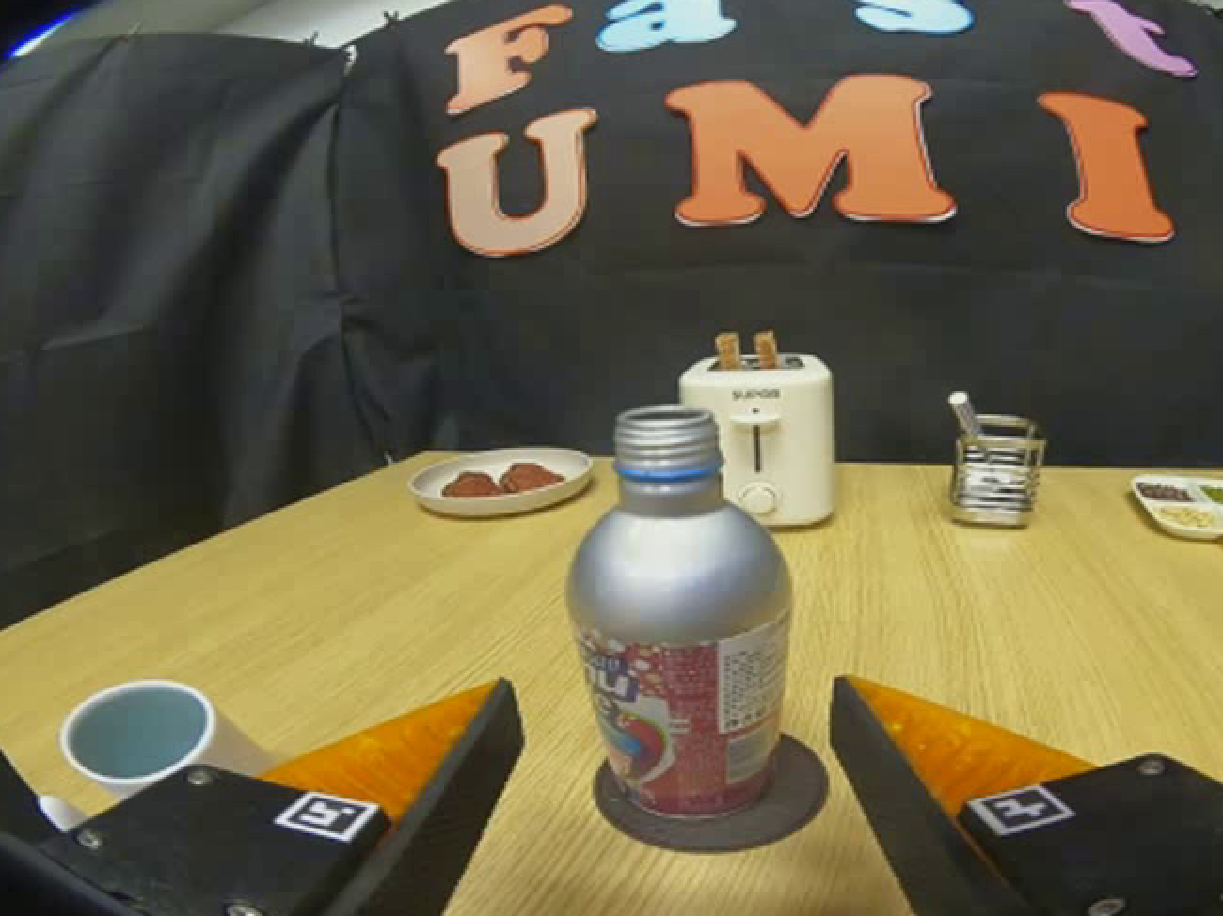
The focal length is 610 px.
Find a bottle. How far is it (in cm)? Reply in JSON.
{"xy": [678, 584], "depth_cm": 16.4}
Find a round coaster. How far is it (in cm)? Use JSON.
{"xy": [785, 809], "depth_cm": 21.0}
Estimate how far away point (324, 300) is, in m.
0.95
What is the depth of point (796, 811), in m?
0.21
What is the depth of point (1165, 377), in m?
0.57
